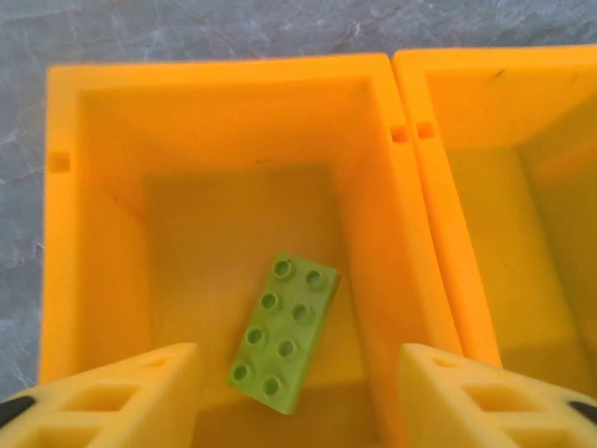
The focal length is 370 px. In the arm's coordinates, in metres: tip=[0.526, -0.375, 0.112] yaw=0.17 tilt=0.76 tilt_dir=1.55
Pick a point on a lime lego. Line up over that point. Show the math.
Lime lego: pixel (284, 331)
Spot straight below the gripper: (273, 350)
Error right in the image ≈ 0.005 m
Error up in the image ≈ 0.008 m
Image right, in the arm's axes = (cos(yaw), sin(yaw)) = (cos(0.17), sin(0.17)) = (0.986, 0.169)
Image up, in the arm's axes = (-sin(yaw), cos(yaw)) = (-0.169, 0.986)
Move = error right · image right + error up · image up = 0.005 · (0.986, 0.169) + 0.008 · (-0.169, 0.986) = (0.004, 0.009) m
New position = tip + move = (0.526, -0.375) + (0.004, 0.009) = (0.530, -0.366) m
Length of the move = √(0.004² + 0.009²) = 0.010 m
Lined up before the move (within 0.02 m)? 0.010 < 0.02, so yes
